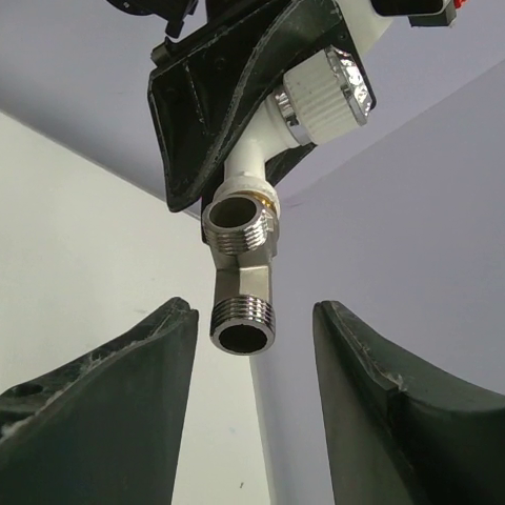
(1) After a 0.02 m push forward along its pointing axis, is the end effector still shy of the metal fitting at pixel (238, 216)?
[A] No
[B] Yes
Solution: [B]
(2) How far do I need to slide sideways to line up with the metal fitting at pixel (238, 216) in m?
Solution: left 0.007 m
